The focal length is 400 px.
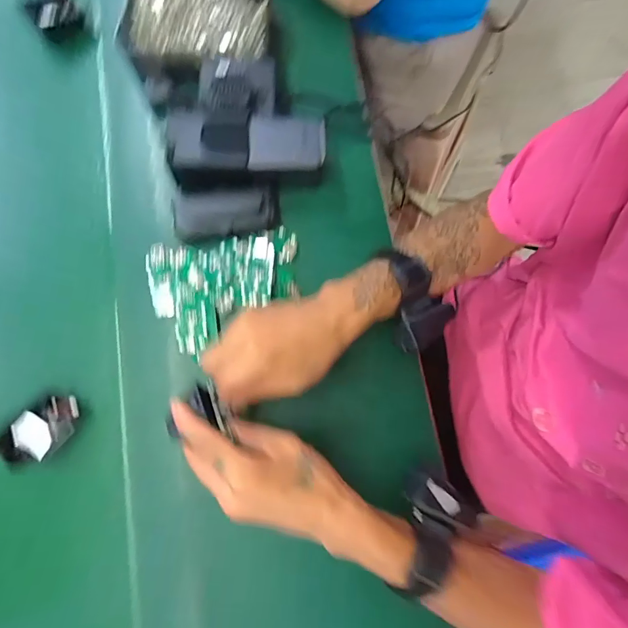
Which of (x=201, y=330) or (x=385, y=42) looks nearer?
(x=201, y=330)

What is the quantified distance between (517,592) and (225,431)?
26.5 cm

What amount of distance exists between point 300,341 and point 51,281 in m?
0.34

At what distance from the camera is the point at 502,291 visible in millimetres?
488

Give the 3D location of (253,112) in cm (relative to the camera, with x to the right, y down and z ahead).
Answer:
(-6.2, -20.5, 40.6)

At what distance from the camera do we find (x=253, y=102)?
16.12 inches

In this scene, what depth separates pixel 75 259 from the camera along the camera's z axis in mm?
476

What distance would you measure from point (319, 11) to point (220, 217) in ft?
0.98

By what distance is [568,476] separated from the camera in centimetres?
41.5

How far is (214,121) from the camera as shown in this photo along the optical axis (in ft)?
1.30

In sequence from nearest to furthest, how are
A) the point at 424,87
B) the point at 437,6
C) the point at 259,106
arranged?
the point at 259,106
the point at 437,6
the point at 424,87

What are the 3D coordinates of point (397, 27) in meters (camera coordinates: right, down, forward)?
(0.116, -0.398, 0.553)

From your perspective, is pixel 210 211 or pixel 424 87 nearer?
pixel 210 211

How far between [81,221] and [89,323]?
12.2 centimetres

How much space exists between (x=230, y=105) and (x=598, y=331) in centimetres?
38.8

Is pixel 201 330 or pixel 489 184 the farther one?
pixel 489 184

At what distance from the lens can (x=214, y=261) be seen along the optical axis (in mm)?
408

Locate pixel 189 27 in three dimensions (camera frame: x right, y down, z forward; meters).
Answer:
(-0.140, -0.323, 0.449)

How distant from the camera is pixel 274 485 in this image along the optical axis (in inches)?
11.56

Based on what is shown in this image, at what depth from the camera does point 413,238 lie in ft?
1.30

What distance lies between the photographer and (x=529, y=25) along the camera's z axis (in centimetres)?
129.0

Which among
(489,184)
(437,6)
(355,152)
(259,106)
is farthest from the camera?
(489,184)

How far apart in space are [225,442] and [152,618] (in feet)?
0.62
